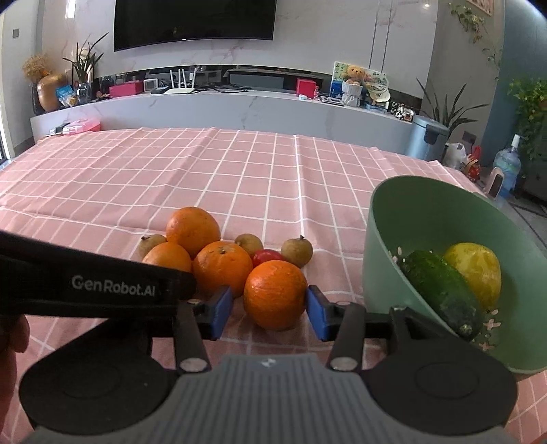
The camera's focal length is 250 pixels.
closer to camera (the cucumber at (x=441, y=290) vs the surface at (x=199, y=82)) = cucumber at (x=441, y=290)
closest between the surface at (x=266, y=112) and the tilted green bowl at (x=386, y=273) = tilted green bowl at (x=386, y=273)
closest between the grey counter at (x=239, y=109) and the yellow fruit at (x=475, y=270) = yellow fruit
